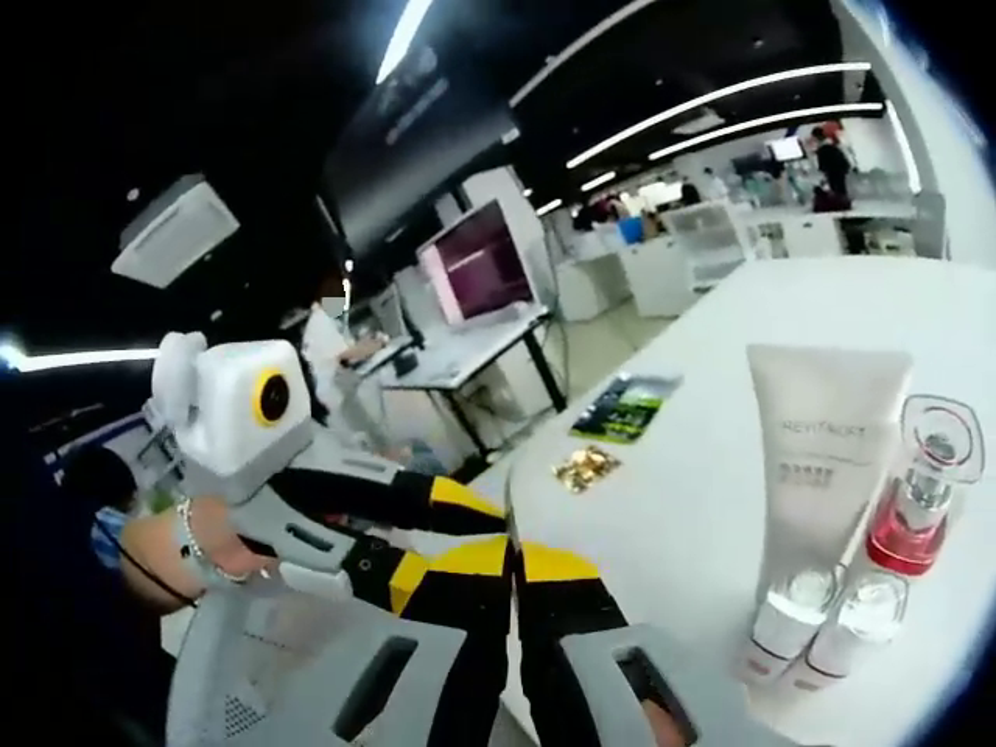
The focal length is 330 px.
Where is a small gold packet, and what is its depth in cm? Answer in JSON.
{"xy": [587, 464], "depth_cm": 38.0}
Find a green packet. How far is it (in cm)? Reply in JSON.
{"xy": [627, 408], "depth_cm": 44.3}
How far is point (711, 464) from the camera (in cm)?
28.2
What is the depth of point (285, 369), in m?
0.129
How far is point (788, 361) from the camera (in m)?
0.078
